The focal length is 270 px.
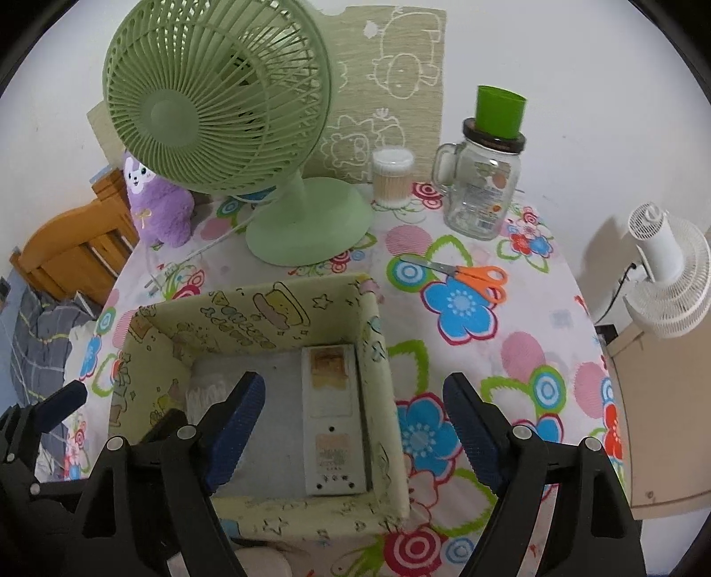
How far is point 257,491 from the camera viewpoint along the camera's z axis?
17.7 centimetres

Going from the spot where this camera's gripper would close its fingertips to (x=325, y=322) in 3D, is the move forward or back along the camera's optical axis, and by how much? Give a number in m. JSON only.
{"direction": "forward", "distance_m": 0.074}

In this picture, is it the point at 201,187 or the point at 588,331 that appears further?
the point at 588,331

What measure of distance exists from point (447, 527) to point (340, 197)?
386mm

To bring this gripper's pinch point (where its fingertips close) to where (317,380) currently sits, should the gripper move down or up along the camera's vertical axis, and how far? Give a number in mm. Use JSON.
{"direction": "down", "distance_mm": 23}

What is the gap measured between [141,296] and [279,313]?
293 mm

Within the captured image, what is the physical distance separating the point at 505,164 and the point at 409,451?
0.949 feet

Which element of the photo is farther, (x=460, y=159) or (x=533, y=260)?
(x=533, y=260)

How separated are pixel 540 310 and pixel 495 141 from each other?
0.614ft

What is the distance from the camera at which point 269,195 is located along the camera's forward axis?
1.213 ft

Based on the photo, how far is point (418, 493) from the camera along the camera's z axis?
175mm

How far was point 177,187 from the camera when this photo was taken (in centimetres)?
32.0

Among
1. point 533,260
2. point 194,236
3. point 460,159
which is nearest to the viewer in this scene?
point 460,159

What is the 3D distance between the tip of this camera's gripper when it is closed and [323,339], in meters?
0.096

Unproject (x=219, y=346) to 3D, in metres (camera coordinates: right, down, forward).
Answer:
(-0.119, 0.037, 0.219)

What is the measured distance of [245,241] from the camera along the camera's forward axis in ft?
1.155

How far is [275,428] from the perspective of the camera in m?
0.206

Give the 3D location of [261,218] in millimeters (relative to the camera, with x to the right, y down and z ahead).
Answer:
(-125, -117, 344)

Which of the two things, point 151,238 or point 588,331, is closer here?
point 588,331

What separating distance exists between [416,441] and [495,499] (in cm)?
9.2

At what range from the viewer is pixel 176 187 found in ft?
1.047

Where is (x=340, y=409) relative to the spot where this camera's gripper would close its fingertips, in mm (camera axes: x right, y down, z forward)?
(-11, 42, 65)

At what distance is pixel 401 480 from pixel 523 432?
0.064m

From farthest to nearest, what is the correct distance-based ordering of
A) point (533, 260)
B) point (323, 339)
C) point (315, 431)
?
point (533, 260) → point (323, 339) → point (315, 431)

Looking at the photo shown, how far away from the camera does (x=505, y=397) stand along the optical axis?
21.0cm

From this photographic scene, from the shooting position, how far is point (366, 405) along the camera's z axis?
16.1 cm

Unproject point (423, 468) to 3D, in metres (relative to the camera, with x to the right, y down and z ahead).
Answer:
(0.056, 0.133, 0.186)
